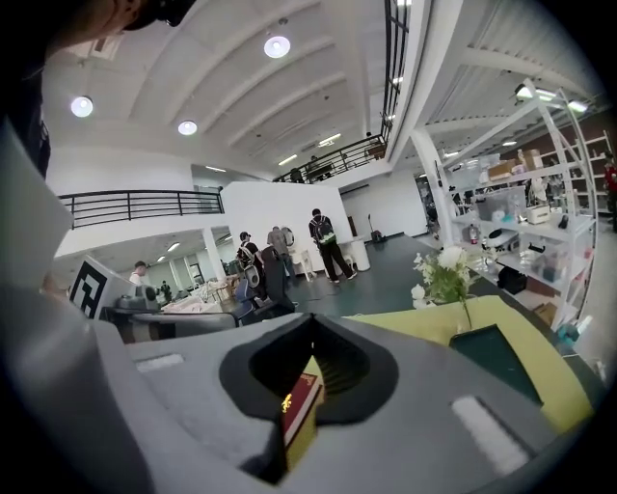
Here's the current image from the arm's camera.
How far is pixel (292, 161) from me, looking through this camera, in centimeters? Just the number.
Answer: 781.9
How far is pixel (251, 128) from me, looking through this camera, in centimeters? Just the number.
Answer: 477.3
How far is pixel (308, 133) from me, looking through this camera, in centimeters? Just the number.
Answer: 631.5
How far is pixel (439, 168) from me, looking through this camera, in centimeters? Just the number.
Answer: 171.8
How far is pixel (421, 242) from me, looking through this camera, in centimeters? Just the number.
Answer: 350.2
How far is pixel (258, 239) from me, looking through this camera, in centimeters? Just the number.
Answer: 431.1
